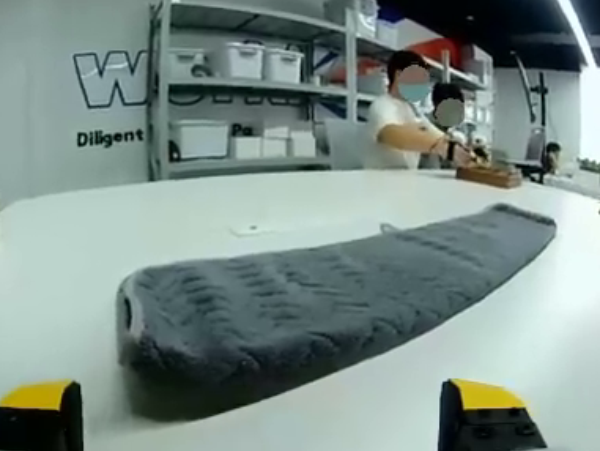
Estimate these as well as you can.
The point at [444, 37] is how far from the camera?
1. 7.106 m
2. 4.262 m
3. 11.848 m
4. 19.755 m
2
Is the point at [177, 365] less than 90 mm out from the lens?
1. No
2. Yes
1
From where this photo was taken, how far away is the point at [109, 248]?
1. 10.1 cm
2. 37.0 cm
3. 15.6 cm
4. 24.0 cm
2
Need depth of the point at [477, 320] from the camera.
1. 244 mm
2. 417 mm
1
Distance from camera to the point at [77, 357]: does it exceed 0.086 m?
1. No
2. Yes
2
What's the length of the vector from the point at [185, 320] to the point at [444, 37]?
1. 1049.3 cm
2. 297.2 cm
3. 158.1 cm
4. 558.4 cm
4
